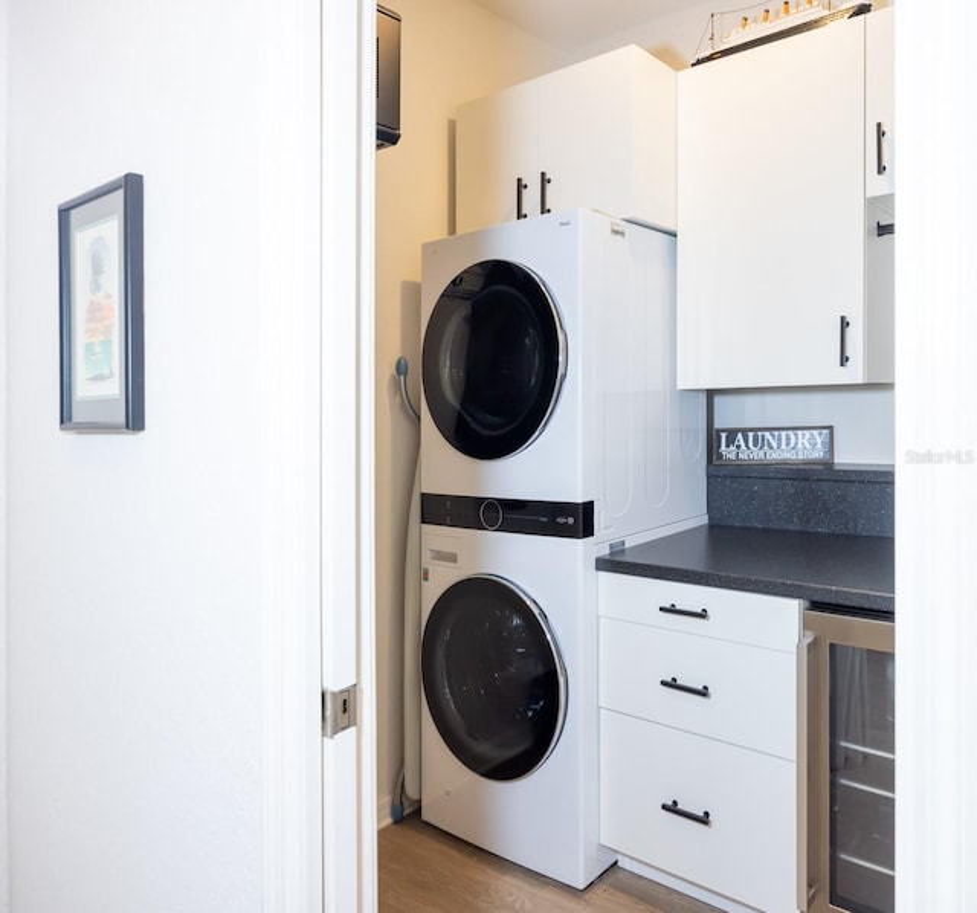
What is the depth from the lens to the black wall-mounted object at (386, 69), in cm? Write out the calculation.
Edge pixels: (388, 9), (388, 147)
Real size parallel to the image plane: about 38.0 cm
Size in the image = 147 - 9 = 138 px
Focal length: about 800 px
Distance = focal length * real size / size in the image = 800 * 38.0 / 138 = 220.3 cm
